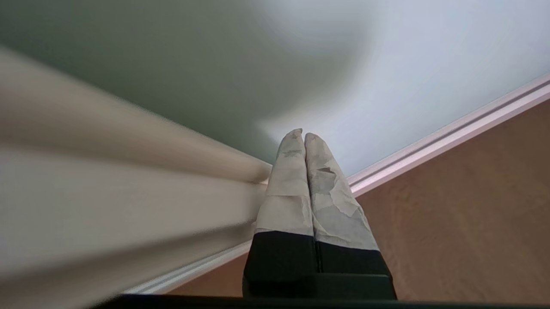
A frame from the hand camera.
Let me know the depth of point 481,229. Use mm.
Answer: 706 mm
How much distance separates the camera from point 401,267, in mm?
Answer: 725 mm
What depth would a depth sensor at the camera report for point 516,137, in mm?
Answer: 734 mm
